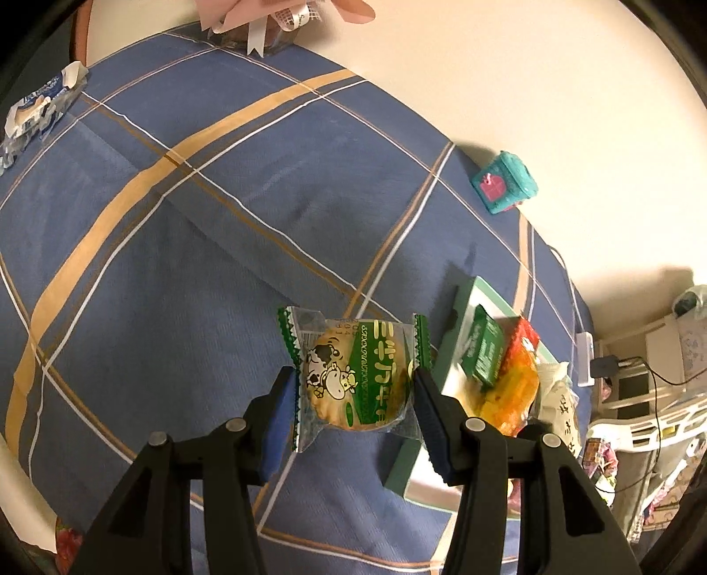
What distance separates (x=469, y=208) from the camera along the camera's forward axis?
35.4cm

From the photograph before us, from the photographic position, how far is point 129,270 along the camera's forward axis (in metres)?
0.154

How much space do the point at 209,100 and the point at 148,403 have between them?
32.5 centimetres

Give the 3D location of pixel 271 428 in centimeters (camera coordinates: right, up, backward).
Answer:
(-2.4, -3.7, -7.3)

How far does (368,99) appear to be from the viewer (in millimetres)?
345

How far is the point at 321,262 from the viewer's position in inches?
8.96

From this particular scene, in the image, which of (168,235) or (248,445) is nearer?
(248,445)

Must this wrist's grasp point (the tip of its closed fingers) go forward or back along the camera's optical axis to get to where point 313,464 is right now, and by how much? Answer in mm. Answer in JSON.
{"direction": "forward", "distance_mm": 44}

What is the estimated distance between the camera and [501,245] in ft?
1.204

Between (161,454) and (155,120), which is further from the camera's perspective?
(155,120)

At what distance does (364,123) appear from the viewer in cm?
31.5

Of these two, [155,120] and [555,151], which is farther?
[555,151]

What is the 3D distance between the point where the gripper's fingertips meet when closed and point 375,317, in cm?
10.8

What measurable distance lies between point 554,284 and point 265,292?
20.85 inches

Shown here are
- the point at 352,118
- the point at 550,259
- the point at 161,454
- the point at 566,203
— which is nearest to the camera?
the point at 161,454

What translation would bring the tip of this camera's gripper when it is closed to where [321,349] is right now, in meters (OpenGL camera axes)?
(-0.012, 0.016, 0.023)

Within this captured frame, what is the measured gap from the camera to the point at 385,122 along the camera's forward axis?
0.337 metres

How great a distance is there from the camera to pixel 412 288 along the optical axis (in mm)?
262

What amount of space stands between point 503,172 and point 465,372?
30.7 centimetres

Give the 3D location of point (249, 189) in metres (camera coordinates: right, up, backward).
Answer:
(-0.092, 0.103, -0.217)

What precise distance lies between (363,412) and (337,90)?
430 millimetres

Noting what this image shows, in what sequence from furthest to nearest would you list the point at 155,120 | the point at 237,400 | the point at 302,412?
the point at 155,120 → the point at 237,400 → the point at 302,412

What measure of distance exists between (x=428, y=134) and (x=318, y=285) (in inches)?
13.79

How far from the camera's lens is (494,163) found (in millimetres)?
340

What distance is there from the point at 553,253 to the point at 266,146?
600 millimetres

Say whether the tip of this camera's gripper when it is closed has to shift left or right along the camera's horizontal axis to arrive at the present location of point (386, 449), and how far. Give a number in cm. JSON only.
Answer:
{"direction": "right", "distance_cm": 2.9}

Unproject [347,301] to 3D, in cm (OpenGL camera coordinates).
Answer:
(-0.4, 0.2, -22.8)
